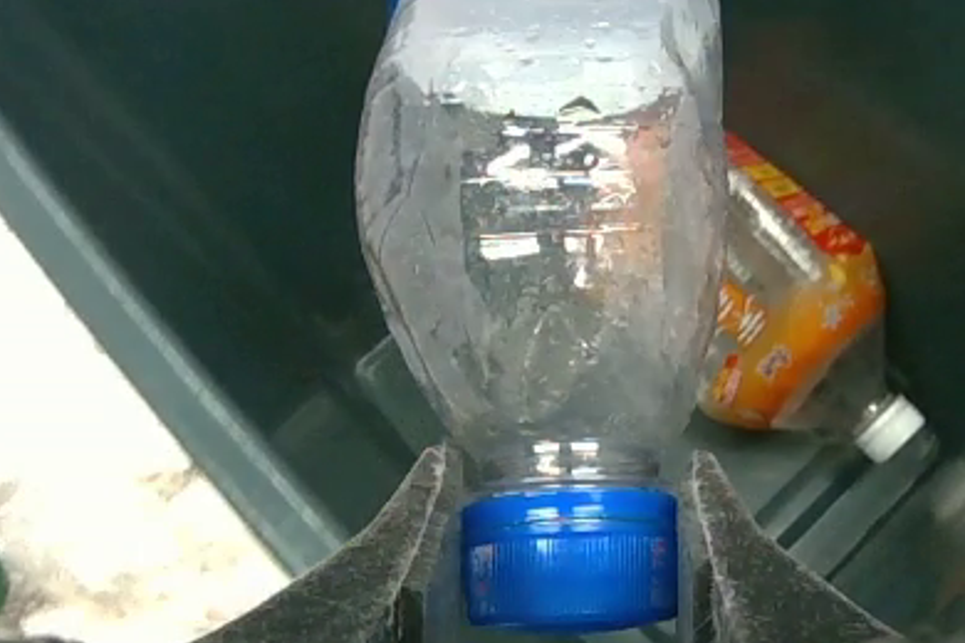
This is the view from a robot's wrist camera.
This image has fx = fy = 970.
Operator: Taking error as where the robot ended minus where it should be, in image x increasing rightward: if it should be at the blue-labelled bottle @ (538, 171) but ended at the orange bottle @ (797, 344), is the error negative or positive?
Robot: positive
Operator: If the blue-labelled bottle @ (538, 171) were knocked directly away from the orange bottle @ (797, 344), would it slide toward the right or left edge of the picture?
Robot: left
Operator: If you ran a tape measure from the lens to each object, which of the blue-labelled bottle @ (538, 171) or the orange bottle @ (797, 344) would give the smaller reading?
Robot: the blue-labelled bottle
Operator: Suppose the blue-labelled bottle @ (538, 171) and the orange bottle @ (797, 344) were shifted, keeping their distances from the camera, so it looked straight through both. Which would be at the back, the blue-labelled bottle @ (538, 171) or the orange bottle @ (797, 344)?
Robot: the orange bottle
